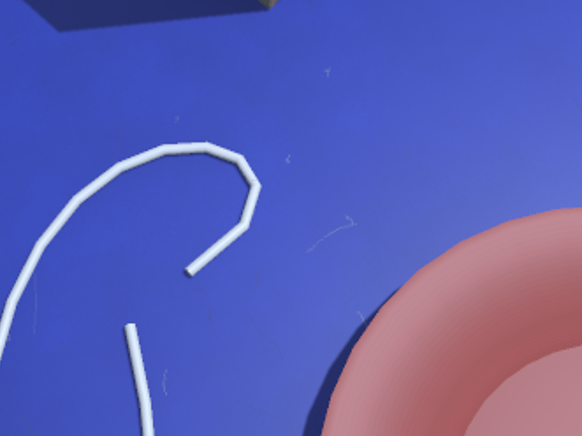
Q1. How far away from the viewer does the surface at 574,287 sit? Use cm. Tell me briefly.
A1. The camera depth at the surface at 574,287 is 40.7 centimetres.

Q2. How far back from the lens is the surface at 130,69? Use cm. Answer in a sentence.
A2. The distance between the lens and the surface at 130,69 is 43.8 centimetres.

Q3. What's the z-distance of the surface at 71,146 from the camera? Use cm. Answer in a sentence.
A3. In camera coordinates, the surface at 71,146 has a depth of 42.9 centimetres.

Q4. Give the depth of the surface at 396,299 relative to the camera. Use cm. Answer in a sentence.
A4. The distance between the lens and the surface at 396,299 is 39.9 centimetres.

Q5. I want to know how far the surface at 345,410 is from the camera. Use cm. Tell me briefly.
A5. The surface at 345,410 sits 38.8 centimetres from the camera.

